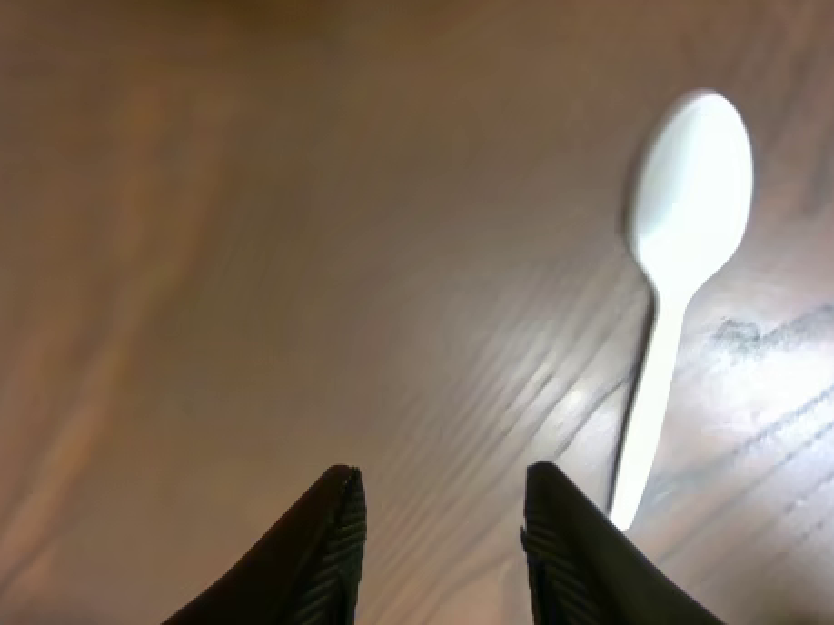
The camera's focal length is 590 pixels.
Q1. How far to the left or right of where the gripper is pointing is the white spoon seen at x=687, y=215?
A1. Right 8.3 cm

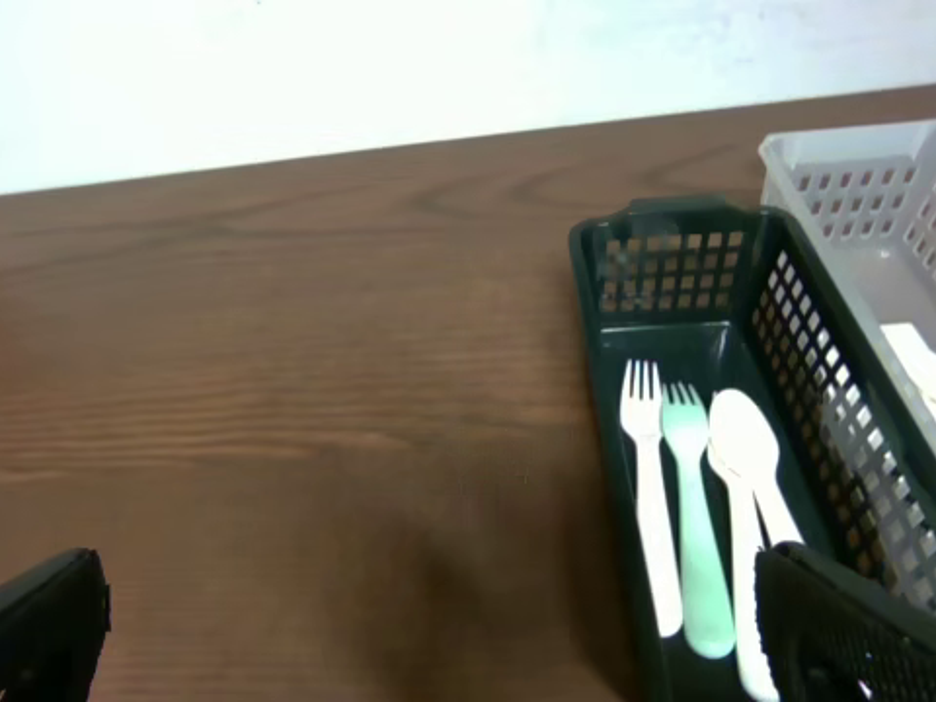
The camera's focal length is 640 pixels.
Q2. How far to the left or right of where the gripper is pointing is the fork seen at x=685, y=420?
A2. Right 13.6 cm

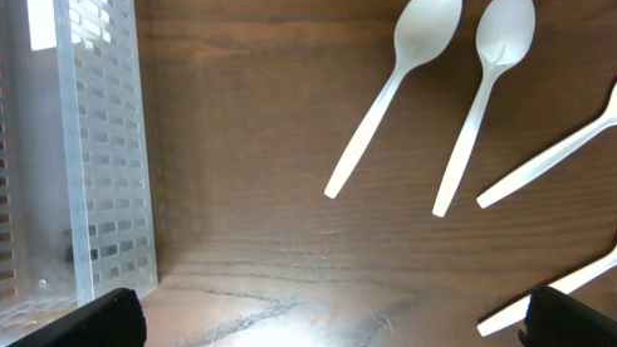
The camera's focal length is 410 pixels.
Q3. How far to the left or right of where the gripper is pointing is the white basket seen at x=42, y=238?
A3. Left 21.1 cm

